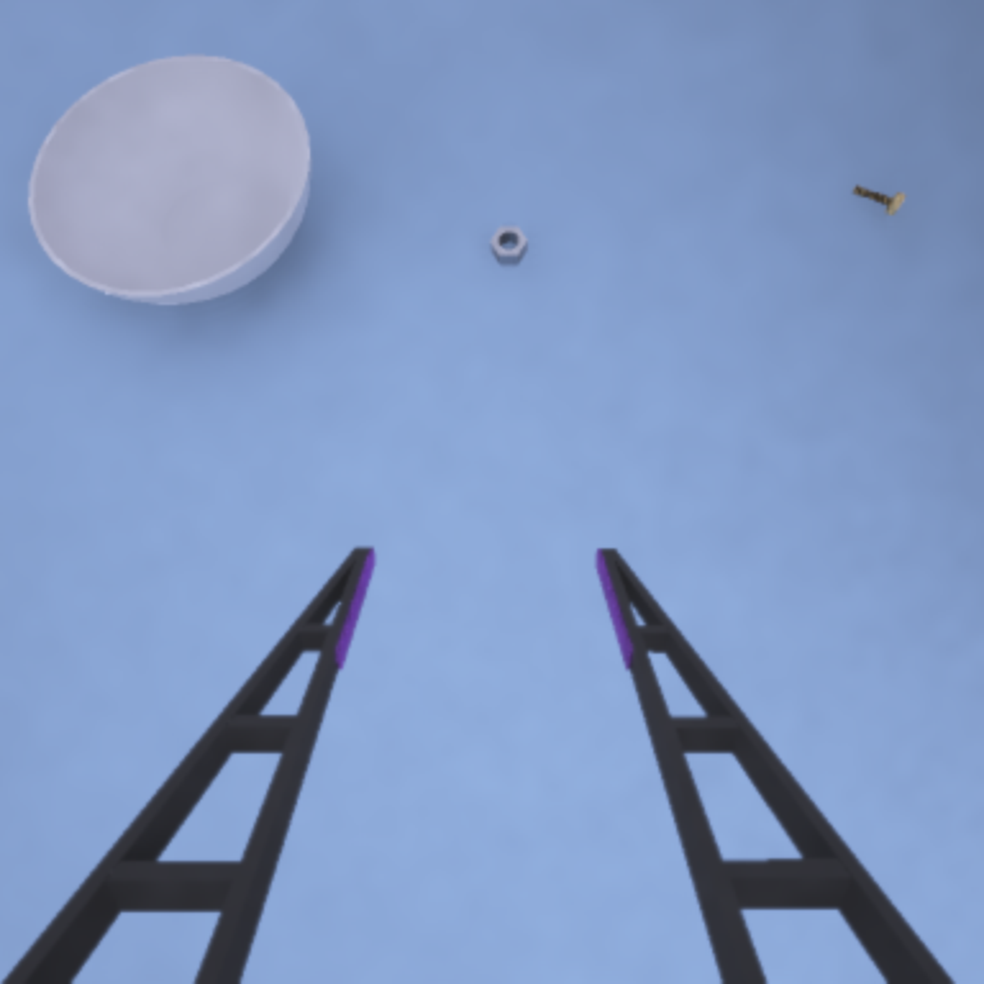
Is the gripper more to the left than the bowl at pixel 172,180 is?
Answer: no
Can you tell me how I should move the hand, sideways, vertically and forward or back, to get to the bolt (millimetres)? Spell it out.
Answer: two hundred thirty-one millimetres to the right, sixty-nine millimetres up, two hundred eighty-one millimetres forward
The spot at pixel 731,775 vs the nut, closer to tool tip?
Answer: the spot at pixel 731,775
From the wrist cam's point of view, where is the spot at pixel 951,880 relative to the gripper's aim, horizontally and vertically (millimetres)? Spell it out.
Answer: two hundred ten millimetres to the right, two hundred eleven millimetres down
How far is the bowl in front of your fingers, counting only the direction they point (millimetres)? Spell it out.
Answer: three hundred twenty-eight millimetres
My fingers vs the spot at pixel 180,472: how far apart, left to right (millimetres)? Spell it out.
Answer: one hundred seventy-six millimetres to the left
Please estimate how far the spot at pixel 951,880 lies ahead of the gripper tips along its pointing axis. I need it in millimetres. Spell it out.
Answer: fifty-seven millimetres
Estimate the camera's range to the spot at pixel 180,472. I need it in millimetres. Spell it out.
Answer: three hundred forty millimetres
